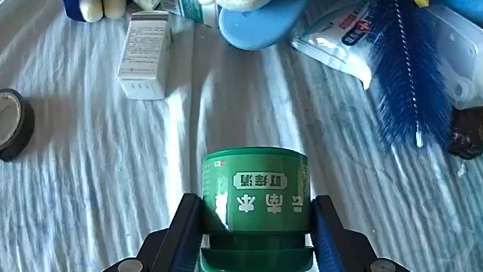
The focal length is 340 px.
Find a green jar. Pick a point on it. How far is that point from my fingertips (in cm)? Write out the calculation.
Where the fingertips would meet: pixel (257, 205), depth ≈ 13.1 cm
Green jar: pixel (253, 190), depth ≈ 10.5 cm
Ahead = object depth - fingertip depth = 10.5 - 13.1 = -2.6 cm
Right of the fingertips ≈ -0.1 cm
Down from the fingertips ≈ -1.2 cm
Straight-line distance = √(ahead² + right² + down²) = √((-2.6)² + (-0.1)² + (-1.2)²) = 2.9 cm
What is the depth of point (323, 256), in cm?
9.6
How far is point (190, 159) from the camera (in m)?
0.221
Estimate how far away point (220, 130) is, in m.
0.232
